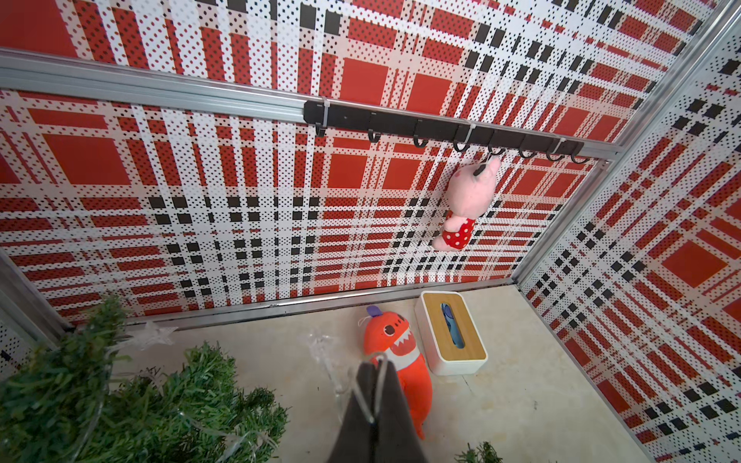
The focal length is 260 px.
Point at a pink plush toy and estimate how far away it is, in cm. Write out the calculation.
Location: (472, 184)
Endpoints: (454, 250), (477, 164)
Size in pixels = √((477 - 454)² + (250 - 164)²) = 89 px
Physical size ≈ 17.7 cm
Distance from the camera = focal length × physical size / size in pixels = 260 × 17.7 / 89 = 51.7 cm
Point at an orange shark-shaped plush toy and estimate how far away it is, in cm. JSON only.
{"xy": [389, 338], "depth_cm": 53.5}
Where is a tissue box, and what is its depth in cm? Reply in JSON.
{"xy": [449, 359], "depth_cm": 56.7}
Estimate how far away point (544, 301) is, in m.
0.865
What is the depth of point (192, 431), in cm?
23.1
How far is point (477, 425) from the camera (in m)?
0.539
